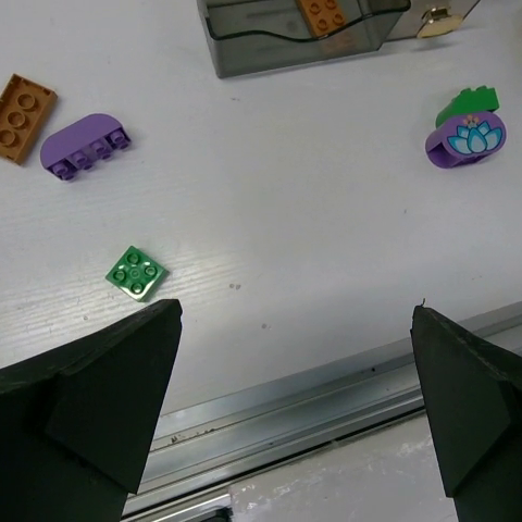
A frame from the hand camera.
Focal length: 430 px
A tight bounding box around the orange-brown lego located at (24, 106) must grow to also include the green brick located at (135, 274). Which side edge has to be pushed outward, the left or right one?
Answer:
right
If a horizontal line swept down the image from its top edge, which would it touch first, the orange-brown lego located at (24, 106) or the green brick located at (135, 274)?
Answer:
the orange-brown lego
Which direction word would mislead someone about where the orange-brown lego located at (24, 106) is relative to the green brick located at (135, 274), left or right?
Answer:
right
